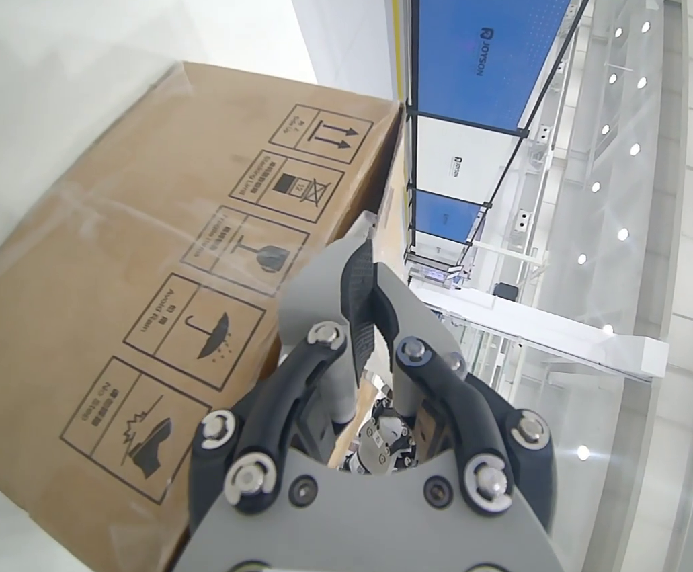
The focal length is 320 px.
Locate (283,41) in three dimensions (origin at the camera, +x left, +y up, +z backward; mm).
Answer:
(63, 241, -299)

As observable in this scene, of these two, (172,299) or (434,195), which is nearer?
(172,299)

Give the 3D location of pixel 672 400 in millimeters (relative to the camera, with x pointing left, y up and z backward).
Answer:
(-6825, -2476, -5979)

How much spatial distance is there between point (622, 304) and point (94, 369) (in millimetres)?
9815

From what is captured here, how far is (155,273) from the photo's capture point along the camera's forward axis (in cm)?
14.4

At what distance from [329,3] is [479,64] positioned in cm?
148.0

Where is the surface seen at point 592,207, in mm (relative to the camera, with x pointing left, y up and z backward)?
(-6825, 2170, -8149)

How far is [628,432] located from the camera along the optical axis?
263.64 inches

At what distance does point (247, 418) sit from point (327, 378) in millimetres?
20

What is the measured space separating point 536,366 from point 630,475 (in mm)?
3434

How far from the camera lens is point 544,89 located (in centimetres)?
219.2

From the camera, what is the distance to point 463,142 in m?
3.06

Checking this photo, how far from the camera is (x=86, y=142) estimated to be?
0.603ft

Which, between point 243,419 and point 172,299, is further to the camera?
point 172,299

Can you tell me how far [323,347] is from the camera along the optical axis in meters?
0.08

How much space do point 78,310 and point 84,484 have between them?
6.8 cm

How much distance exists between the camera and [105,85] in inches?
7.09

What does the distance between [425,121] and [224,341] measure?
3.40 meters

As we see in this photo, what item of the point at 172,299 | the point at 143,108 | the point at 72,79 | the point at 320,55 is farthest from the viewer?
the point at 320,55

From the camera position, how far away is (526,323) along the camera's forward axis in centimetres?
740.2

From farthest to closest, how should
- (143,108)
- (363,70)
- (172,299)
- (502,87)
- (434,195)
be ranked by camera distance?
(434,195), (502,87), (363,70), (143,108), (172,299)

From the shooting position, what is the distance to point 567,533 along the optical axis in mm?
7184

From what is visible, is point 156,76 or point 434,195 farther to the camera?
point 434,195
